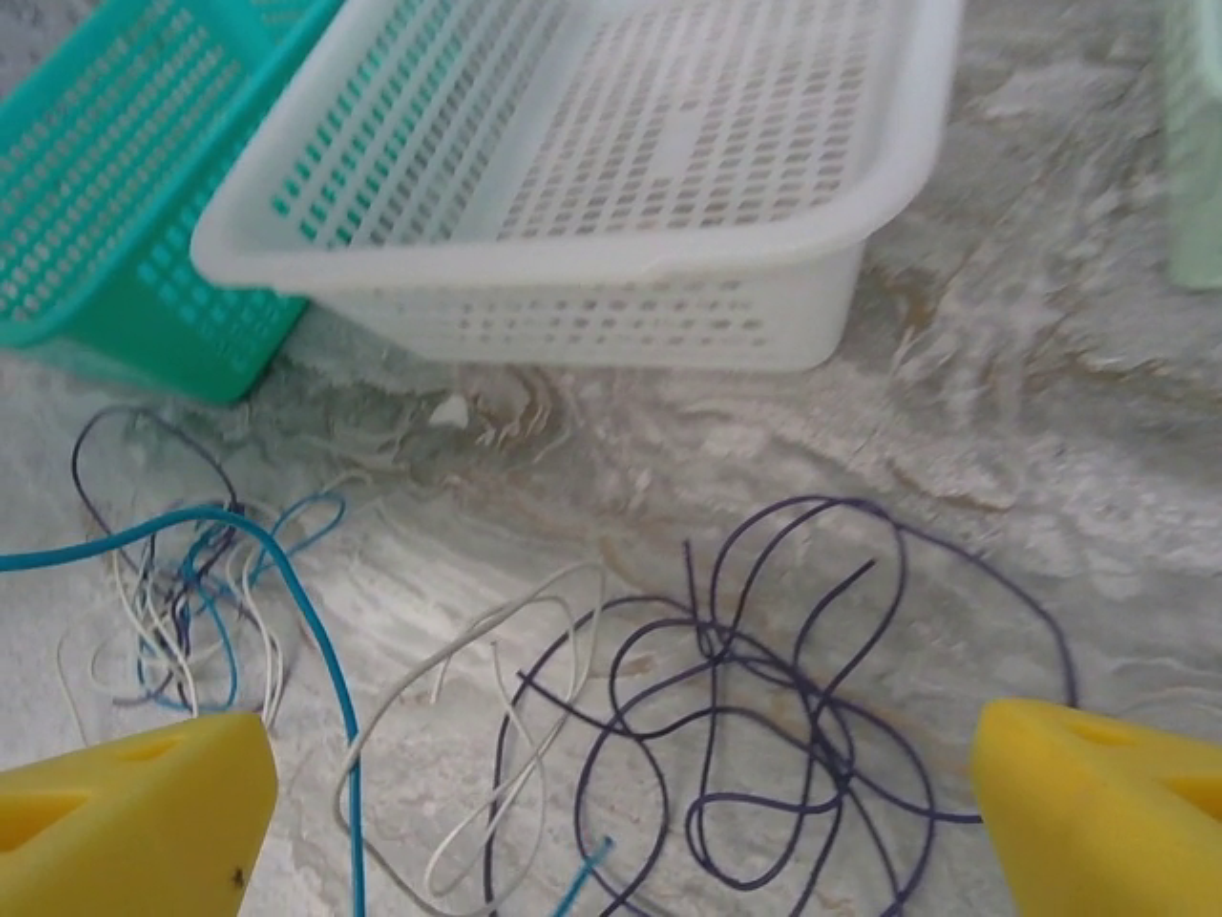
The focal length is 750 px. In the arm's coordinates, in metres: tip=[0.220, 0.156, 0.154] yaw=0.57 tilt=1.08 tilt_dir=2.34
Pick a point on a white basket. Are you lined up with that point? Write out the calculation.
White basket: pixel (573, 316)
Spot straight below the gripper: (804, 859)
Offset right in the picture ≈ -0.044 m
Offset up in the picture ≈ 0.163 m
Picture right, in the arm's axes = (cos(yaw), sin(yaw)) = (cos(0.57), sin(0.57)) = (0.842, 0.540)
Picture up, in the arm's axes = (-sin(yaw), cos(yaw)) = (-0.540, 0.842)
Move = offset right × picture right + offset up × picture up = -0.044 × (0.842, 0.540) + 0.163 × (-0.540, 0.842) = (-0.125, 0.113) m
Target = tip + move = (0.220, 0.156) + (-0.125, 0.113) = (0.095, 0.269) m
Distance to move = √((-0.125)² + 0.113²) = 0.169 m
Lined up (within 0.02 m)? 0.169 ≥ 0.02, so no
